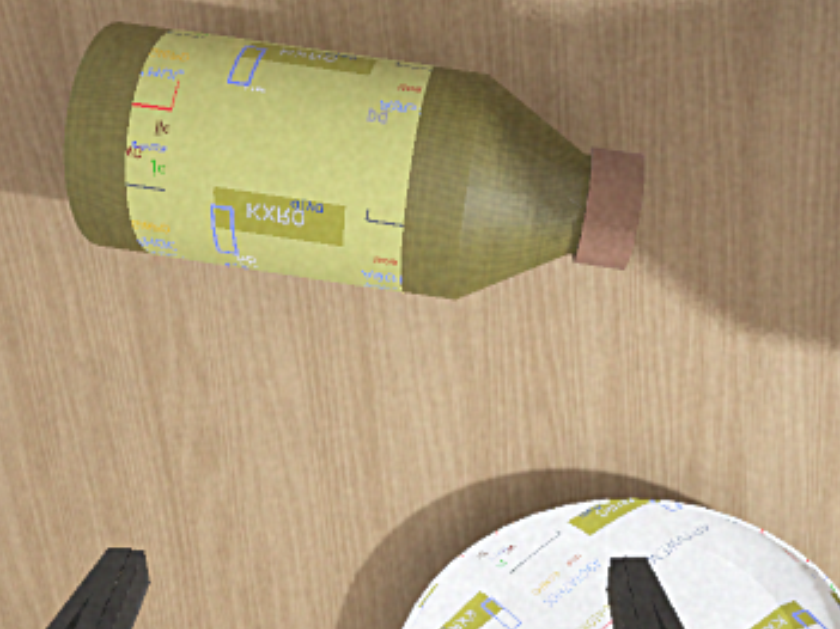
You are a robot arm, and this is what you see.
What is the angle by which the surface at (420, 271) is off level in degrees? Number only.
37

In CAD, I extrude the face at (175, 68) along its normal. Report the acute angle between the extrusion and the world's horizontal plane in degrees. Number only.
39

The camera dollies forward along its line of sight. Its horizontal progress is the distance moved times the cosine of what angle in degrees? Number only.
70

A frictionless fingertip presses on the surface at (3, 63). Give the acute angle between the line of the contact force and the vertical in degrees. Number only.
0

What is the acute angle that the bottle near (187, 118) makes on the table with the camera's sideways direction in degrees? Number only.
7

